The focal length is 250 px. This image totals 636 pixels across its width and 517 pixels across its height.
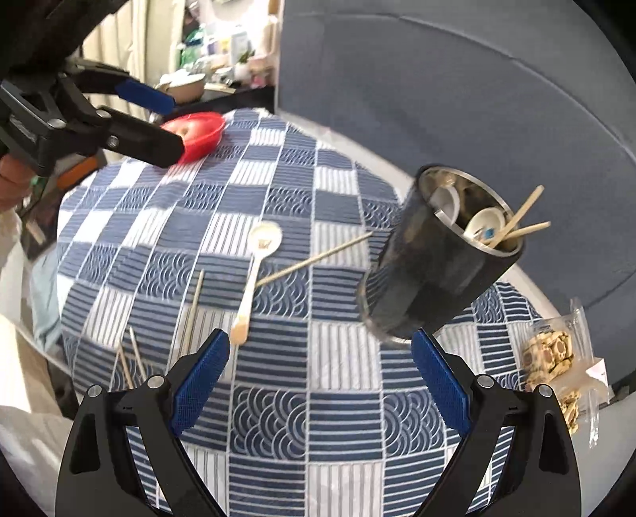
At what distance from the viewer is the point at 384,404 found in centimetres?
21.0

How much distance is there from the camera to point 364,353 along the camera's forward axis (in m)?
0.241

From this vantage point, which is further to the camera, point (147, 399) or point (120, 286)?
point (120, 286)

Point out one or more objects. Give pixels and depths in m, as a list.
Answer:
- single chopstick (314, 259): 0.301 m
- red basket (196, 133): 0.368 m
- black metal holder (441, 258): 0.149 m
- white spoon (254, 274): 0.268 m

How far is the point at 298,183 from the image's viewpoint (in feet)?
1.292

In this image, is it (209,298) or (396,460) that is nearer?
(396,460)

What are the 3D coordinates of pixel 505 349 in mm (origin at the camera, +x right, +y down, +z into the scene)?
(263, 120, 252)

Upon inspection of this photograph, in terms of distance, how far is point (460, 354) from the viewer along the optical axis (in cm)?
24.4

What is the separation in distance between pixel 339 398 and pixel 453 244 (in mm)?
173

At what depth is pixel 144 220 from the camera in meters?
0.311

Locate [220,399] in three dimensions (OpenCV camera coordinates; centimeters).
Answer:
(-9.2, 13.0, 19.5)

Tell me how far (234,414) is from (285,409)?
0.049 m

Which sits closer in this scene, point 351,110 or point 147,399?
point 147,399

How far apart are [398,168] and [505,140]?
23.2 centimetres

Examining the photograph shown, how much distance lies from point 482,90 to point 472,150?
109mm

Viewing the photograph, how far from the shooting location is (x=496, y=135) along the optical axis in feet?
0.859

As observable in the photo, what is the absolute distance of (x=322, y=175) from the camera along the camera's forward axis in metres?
0.415

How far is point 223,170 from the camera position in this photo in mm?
398
